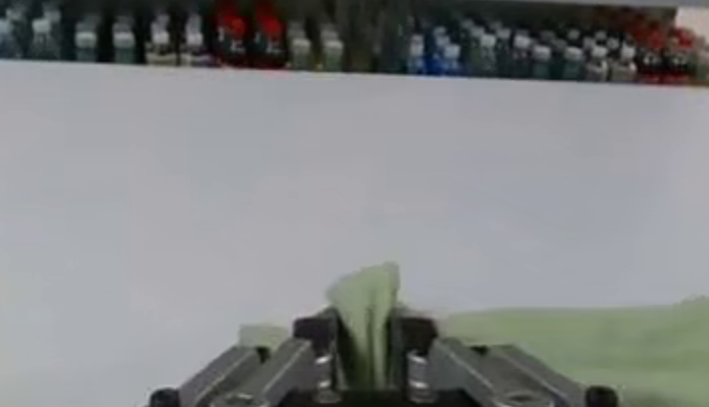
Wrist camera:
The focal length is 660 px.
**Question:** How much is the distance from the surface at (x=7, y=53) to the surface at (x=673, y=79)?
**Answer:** distance from the surface at (x=7, y=53) to the surface at (x=673, y=79) is roughly 1.48 metres

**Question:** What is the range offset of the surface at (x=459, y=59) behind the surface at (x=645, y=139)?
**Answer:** With the surface at (x=645, y=139) set to zero depth, the surface at (x=459, y=59) sits at 0.99 metres.

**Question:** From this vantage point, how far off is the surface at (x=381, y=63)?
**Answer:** The surface at (x=381, y=63) is at a depth of 1.32 metres.

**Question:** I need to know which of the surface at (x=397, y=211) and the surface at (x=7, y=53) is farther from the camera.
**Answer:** Of the surface at (x=397, y=211) and the surface at (x=7, y=53), the one with the larger depth is the surface at (x=7, y=53).

